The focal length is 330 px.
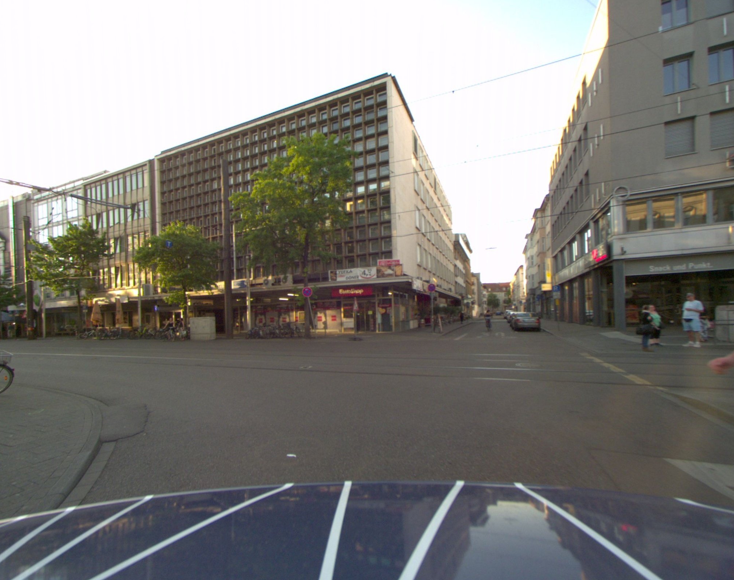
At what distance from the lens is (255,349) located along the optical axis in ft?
55.2

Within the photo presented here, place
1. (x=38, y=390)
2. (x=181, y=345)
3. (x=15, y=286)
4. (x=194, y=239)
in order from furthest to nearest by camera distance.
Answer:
(x=15, y=286) > (x=194, y=239) > (x=181, y=345) > (x=38, y=390)

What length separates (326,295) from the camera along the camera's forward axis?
3178cm

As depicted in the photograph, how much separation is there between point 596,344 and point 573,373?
8118mm

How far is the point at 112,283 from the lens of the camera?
34.6 metres

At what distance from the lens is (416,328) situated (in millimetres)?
30090

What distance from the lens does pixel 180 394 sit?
725cm

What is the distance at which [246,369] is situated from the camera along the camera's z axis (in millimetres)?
10783

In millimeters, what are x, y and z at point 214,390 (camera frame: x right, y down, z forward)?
(-3619, 2380, 7462)

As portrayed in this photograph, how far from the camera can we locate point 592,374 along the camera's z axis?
28.0 feet

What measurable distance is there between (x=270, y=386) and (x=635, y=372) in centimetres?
924

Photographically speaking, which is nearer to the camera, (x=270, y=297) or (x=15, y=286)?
(x=270, y=297)

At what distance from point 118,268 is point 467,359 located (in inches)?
1505

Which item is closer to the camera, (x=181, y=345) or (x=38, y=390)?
(x=38, y=390)

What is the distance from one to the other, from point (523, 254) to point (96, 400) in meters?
86.2

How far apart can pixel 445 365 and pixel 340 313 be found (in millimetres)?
15459

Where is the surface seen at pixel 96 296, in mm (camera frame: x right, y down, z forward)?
(-26153, 648, 30455)

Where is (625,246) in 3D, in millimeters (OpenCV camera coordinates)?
(13625, -2254, 18654)

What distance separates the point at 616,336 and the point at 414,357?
482 inches

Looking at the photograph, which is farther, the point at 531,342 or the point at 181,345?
the point at 181,345

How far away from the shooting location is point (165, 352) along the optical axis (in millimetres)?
16786

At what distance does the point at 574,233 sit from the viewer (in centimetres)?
2847

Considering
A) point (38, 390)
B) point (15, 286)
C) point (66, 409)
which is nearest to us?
point (66, 409)
